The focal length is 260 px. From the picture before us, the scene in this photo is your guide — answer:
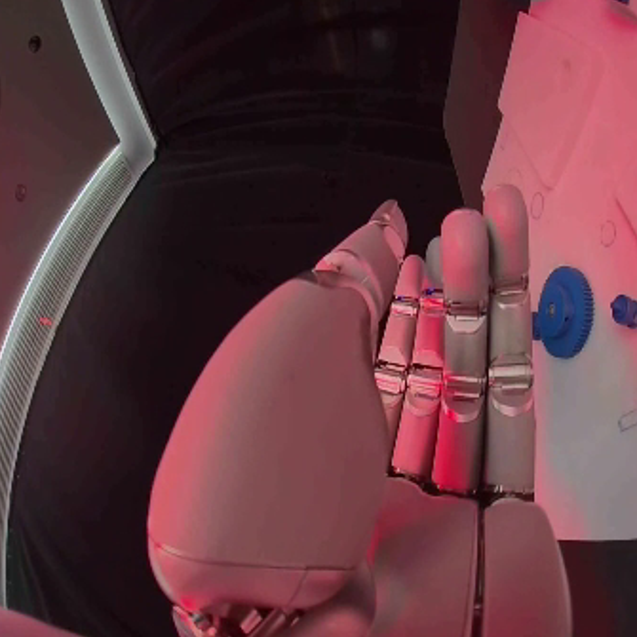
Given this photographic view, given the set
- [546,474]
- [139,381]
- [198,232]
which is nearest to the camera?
[546,474]

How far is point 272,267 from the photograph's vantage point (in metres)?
0.881

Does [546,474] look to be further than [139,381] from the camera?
No

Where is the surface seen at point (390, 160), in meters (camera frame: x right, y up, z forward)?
(0.293, 0.530, 0.971)

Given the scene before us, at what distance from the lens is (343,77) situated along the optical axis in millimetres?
951

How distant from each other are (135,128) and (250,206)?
1072 millimetres

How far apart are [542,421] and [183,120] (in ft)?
5.904

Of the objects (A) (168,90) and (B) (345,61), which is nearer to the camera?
(B) (345,61)

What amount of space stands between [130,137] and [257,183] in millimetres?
998

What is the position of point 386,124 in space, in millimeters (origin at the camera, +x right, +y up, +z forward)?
(302, 718, 1033)

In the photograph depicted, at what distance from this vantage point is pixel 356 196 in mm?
932

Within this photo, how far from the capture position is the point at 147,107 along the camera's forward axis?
123.9 cm

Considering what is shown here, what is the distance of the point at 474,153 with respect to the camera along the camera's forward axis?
0.359m

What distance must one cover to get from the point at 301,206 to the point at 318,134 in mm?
356

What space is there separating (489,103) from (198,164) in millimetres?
1298

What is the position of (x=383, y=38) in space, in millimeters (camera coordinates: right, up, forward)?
(243, 920, 797)

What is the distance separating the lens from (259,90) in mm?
1074

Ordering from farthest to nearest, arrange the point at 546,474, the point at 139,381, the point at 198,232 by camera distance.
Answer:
the point at 198,232
the point at 139,381
the point at 546,474

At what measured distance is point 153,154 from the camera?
4.346 ft

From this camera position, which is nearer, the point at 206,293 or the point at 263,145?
the point at 206,293

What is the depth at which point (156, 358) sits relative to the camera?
2.678 feet

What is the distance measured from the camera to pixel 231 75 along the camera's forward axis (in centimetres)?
104.8

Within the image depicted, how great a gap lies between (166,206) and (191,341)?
2.092 feet
